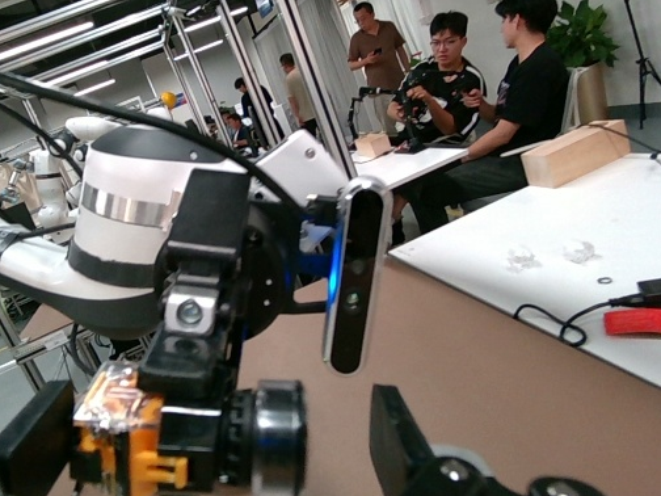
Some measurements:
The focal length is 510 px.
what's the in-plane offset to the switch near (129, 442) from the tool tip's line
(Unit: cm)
2.6 cm left, then 0.3 cm down
